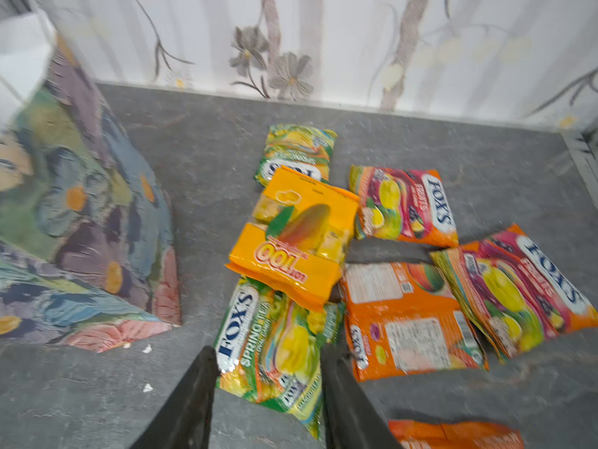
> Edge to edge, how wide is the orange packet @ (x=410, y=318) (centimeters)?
Somewhere near 13.4 cm.
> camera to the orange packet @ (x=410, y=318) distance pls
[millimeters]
It's 303 mm away.
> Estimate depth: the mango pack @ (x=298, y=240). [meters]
0.333 m from the camera.
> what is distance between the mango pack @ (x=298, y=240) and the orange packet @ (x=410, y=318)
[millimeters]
It comes to 157 mm.
